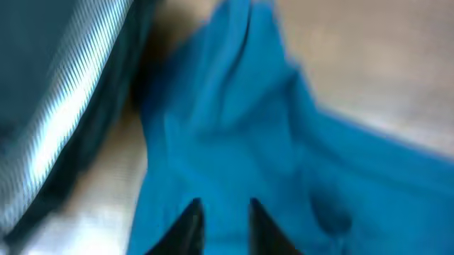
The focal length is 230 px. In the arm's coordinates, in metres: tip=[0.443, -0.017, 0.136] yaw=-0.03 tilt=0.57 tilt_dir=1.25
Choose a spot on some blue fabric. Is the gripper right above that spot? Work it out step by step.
Blue fabric: pixel (353, 191)
Spot straight below the gripper: (200, 173)
Offset right in the image ~ 0.184 m
Offset up in the image ~ -0.025 m
Image right, in the arm's axes = (cos(yaw), sin(yaw)) = (cos(-0.03), sin(-0.03)) = (1.000, -0.030)
Image up, in the arm's axes = (-sin(yaw), cos(yaw)) = (0.030, 1.000)
Move = offset right * image right + offset up * image up = 0.184 * (1.000, -0.030) + (-0.025) * (0.030, 1.000) = (0.183, -0.031) m
Target = tip + move = (0.443, -0.017) + (0.183, -0.031) = (0.626, -0.048) m
Distance to move = sqrt(0.183**2 + (-0.031)**2) = 0.186 m
Lined up (within 0.02 m)? 0.186 >= 0.02, so no
